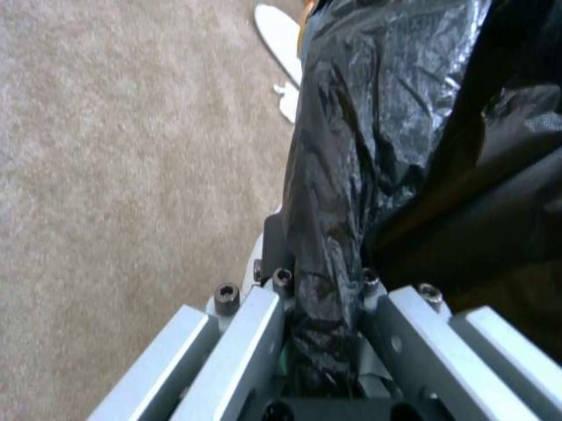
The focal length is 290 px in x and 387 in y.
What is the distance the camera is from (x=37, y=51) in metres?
0.43

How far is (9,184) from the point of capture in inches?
13.38

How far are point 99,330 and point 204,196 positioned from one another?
0.685ft

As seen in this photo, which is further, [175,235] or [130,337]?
[175,235]

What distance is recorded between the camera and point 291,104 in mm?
696

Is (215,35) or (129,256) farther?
(215,35)

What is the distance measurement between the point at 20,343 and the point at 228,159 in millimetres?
345

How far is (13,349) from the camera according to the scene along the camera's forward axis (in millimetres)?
287

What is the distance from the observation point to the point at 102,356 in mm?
321

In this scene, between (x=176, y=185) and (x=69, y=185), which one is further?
(x=176, y=185)

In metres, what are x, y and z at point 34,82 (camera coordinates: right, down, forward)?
(-0.352, -0.138, 0.405)

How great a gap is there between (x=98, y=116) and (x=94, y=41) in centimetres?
12.7

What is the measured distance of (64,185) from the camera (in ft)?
1.22

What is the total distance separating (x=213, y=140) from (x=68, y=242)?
26.5cm

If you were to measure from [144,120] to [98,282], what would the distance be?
21.9cm

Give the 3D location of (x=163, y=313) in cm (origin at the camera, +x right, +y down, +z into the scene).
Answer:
(-15.4, 10.2, 37.3)

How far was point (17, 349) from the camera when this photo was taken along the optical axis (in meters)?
0.29

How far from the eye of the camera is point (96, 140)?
41.9cm

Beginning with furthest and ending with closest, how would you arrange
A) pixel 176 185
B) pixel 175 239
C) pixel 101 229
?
pixel 176 185 > pixel 175 239 > pixel 101 229

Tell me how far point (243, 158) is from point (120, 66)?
24.3 centimetres

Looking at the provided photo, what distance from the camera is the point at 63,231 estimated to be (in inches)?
13.79

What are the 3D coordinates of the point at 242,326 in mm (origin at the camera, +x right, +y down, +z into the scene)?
(-11, 24, 78)

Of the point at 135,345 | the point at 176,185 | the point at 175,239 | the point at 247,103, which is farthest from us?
the point at 247,103
